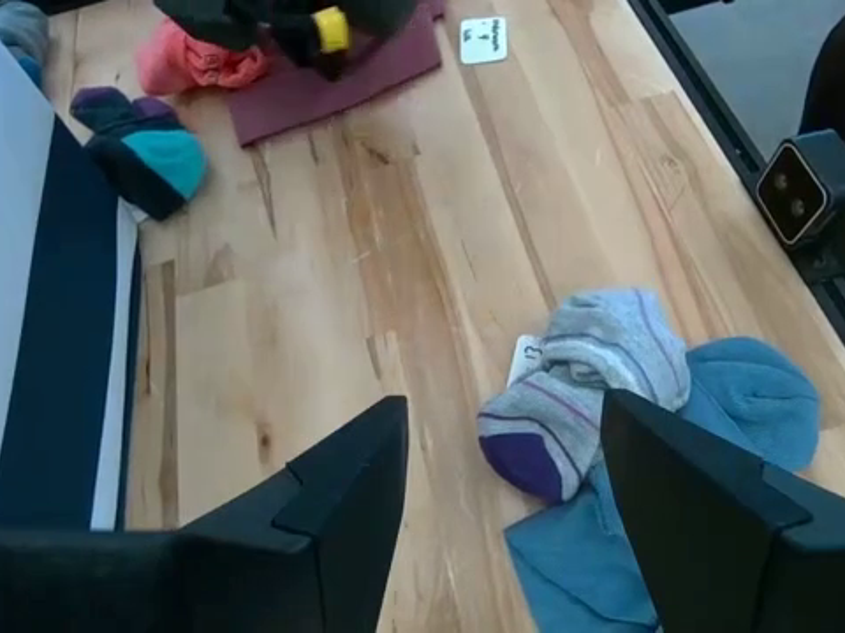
Shift needed to aim at the maroon garment near column 291, row 97, excluding any forward motion (centimeters)? Answer in JSON. Count right and down as positive. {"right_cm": -13.9, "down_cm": -6.9}
The small white tag near column 483, row 32 relative to the end effector axis, up/down, as seen from the wrist camera (centimeters)? Answer in JSON. Positive means down. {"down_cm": -11.7}
i need the depth for the small white tag near column 483, row 32
Give it in centimeters. Answer in JSON. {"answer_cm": 44.3}
